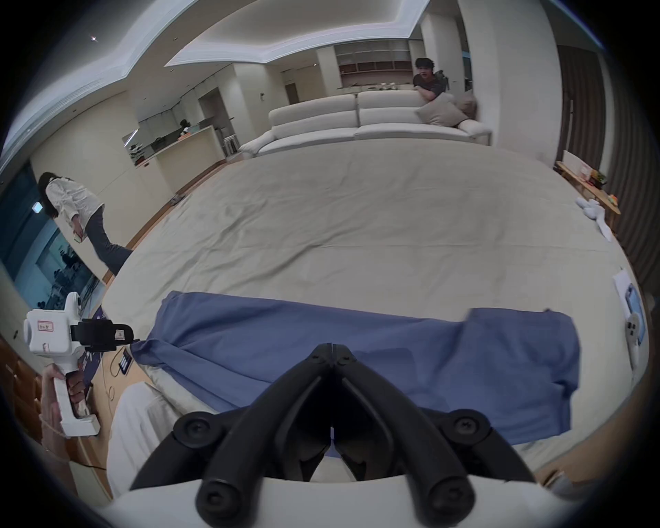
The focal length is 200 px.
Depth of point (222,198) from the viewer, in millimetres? Point (222,198) sits about 655 mm away.
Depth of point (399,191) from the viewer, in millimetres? Point (399,191) sits about 434 mm away.
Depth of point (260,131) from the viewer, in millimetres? Point (260,131) sits about 4110 mm away.
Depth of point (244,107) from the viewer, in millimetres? Point (244,107) sits about 3378 mm away.
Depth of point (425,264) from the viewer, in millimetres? Point (425,264) sits about 283 mm away.
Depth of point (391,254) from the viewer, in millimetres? Point (391,254) sits about 310 mm away.
